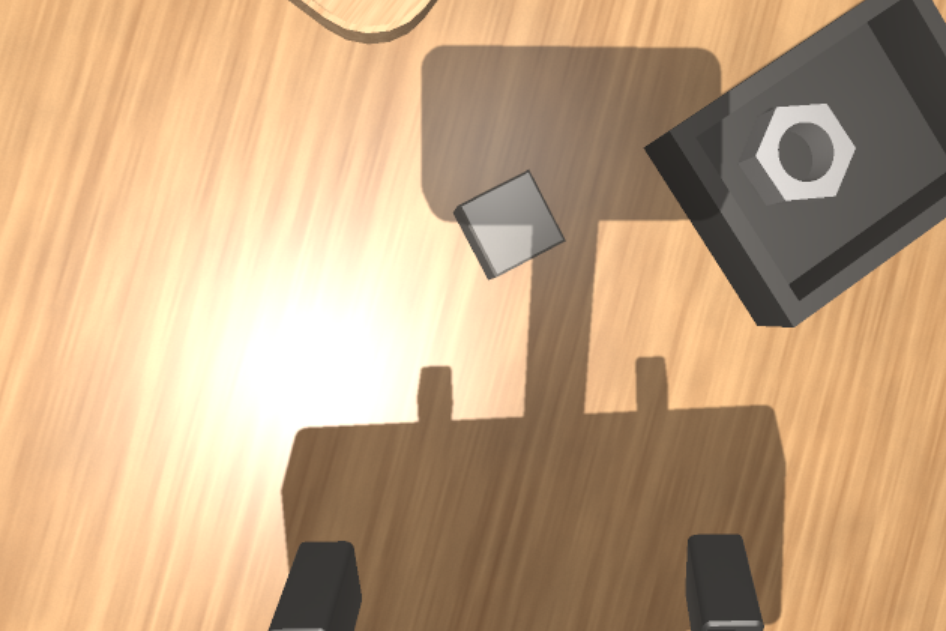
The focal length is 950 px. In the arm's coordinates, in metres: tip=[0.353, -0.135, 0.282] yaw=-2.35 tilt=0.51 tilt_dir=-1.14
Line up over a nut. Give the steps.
Nut: pixel (822, 147)
Where the gripper would land: (445, 416)
Offset right in the picture: about 0.160 m
Offset up in the picture: about 0.109 m
Picture right, in the arm's axes = (cos(yaw), sin(yaw)) = (cos(-2.35), sin(-2.35)) = (-0.703, -0.711)
Picture up, in the arm's axes = (-sin(yaw), cos(yaw)) = (0.711, -0.703)
Move = offset right * picture right + offset up * picture up = 0.160 * (-0.703, -0.711) + 0.109 * (0.711, -0.703) = (-0.035, -0.190) m
Target = tip + move = (0.353, -0.135) + (-0.035, -0.190) = (0.318, -0.325) m
Length of the move = sqrt((-0.035)^2 + (-0.190)^2) = 0.193 m
Already lined up (within 0.02 m)? 0.193 >= 0.02, so no
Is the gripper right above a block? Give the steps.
Block: pixel (508, 224)
Where the gripper would land: (445, 416)
Offset right in the picture: about 0.024 m
Offset up in the picture: about 0.076 m
Picture right, in the arm's axes = (cos(yaw), sin(yaw)) = (cos(-2.35), sin(-2.35)) = (-0.703, -0.711)
Picture up, in the arm's axes = (-sin(yaw), cos(yaw)) = (0.711, -0.703)
Move = offset right * picture right + offset up * picture up = 0.024 * (-0.703, -0.711) + 0.076 * (0.711, -0.703) = (0.037, -0.070) m
Target = tip + move = (0.353, -0.135) + (0.037, -0.070) = (0.390, -0.205) m
Length of the move = sqrt(0.037^2 + (-0.070)^2) = 0.079 m
Lined up (within 0.02 m)? 0.079 >= 0.02, so no
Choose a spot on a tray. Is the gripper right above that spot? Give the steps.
Tray: pixel (891, 175)
Where the gripper would land: (445, 416)
Offset right in the picture: about 0.198 m
Offset up in the picture: about 0.100 m
Picture right, in the arm's axes = (cos(yaw), sin(yaw)) = (cos(-2.35), sin(-2.35)) = (-0.703, -0.711)
Picture up, in the arm's axes = (-sin(yaw), cos(yaw)) = (0.711, -0.703)
Move = offset right * picture right + offset up * picture up = 0.198 * (-0.703, -0.711) + 0.100 * (0.711, -0.703) = (-0.068, -0.211) m
Target = tip + move = (0.353, -0.135) + (-0.068, -0.211) = (0.285, -0.346) m
Length of the move = sqrt((-0.068)^2 + (-0.211)^2) = 0.222 m
Lined up (within 0.02 m)? 0.222 >= 0.02, so no
